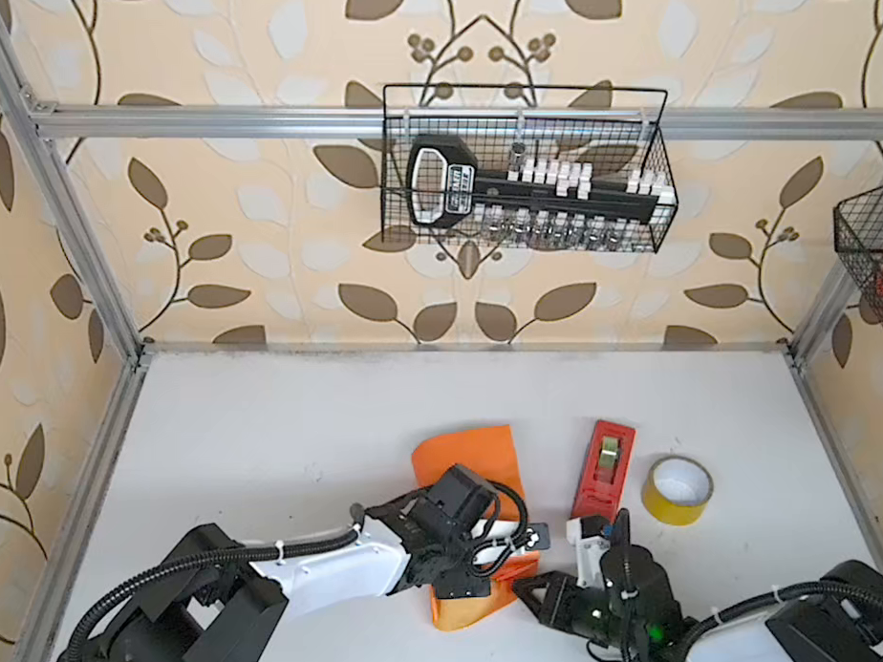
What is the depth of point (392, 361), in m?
1.213
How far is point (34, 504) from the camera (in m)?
0.976
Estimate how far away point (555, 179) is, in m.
0.836
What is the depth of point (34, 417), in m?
1.002
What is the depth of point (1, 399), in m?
0.912
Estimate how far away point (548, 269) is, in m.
1.142
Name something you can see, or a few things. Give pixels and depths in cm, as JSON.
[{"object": "yellow tape roll", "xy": [677, 489], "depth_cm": 103.1}, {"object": "black socket tool set", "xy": [535, 201], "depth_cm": 85.7}]
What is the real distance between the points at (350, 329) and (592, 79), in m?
0.549
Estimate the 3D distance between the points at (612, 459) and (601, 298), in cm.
31.7
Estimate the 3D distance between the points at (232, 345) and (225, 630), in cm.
84.2
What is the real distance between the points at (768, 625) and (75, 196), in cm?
104.4
